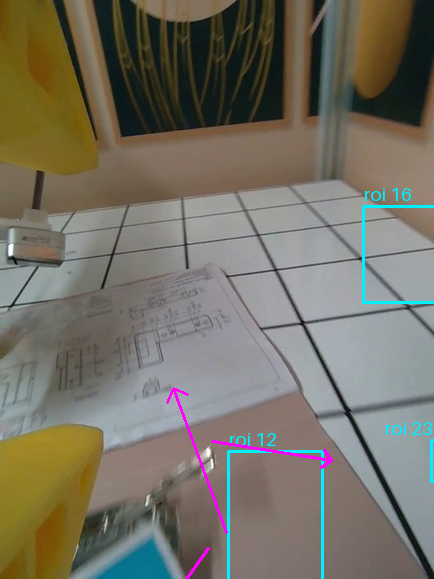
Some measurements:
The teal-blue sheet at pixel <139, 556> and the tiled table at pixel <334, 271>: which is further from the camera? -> the tiled table
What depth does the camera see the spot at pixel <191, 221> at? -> 56.3 cm
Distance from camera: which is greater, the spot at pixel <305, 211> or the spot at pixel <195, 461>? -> the spot at pixel <305, 211>
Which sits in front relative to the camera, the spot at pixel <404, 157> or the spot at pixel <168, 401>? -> the spot at pixel <168, 401>
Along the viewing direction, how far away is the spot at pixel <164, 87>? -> 61.9 cm
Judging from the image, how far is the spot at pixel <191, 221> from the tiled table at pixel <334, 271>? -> 25.4 cm
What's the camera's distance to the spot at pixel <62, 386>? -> 28.4 cm
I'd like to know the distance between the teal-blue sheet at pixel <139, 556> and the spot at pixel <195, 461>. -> 6.1 cm
